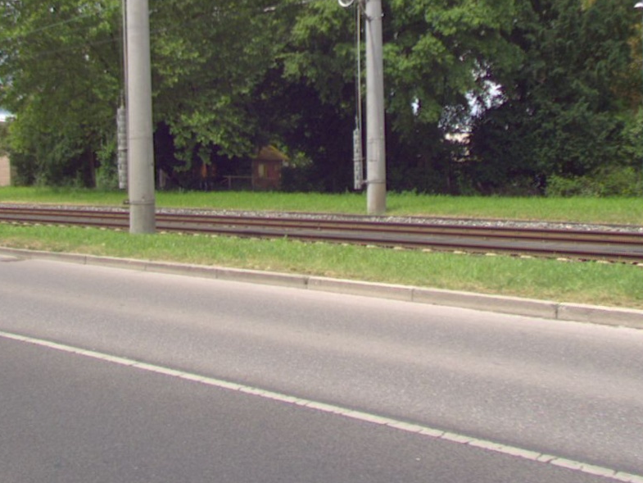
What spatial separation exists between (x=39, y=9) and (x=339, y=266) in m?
26.5

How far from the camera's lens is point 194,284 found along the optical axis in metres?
10.5

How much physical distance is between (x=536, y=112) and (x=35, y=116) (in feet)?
76.6

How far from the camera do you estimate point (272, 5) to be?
37.7 metres

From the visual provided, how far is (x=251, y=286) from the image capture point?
10.4 metres

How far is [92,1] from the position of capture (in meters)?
33.9

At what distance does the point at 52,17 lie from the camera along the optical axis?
34033 mm

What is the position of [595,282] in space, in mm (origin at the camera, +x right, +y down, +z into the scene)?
(2784, 389, 8705)

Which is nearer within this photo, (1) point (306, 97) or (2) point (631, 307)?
(2) point (631, 307)

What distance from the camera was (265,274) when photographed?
35.0 ft

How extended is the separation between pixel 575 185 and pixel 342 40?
35.7 ft

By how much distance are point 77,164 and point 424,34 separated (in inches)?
1177

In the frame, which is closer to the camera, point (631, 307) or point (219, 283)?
point (631, 307)

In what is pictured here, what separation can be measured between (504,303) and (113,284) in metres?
5.02

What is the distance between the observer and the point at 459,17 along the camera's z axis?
28920 millimetres

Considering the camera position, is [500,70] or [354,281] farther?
[500,70]

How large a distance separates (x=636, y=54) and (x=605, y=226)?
54.5ft

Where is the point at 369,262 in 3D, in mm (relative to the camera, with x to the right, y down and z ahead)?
(582, 255, 10493)

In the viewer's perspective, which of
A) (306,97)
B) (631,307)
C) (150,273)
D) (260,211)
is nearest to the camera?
(631,307)

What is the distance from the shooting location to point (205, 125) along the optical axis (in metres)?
33.7

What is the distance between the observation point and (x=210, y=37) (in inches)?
1332

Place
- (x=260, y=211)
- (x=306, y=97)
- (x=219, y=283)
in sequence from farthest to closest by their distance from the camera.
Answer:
(x=306, y=97) → (x=260, y=211) → (x=219, y=283)

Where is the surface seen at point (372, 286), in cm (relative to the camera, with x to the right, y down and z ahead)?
(57, 50, 959)
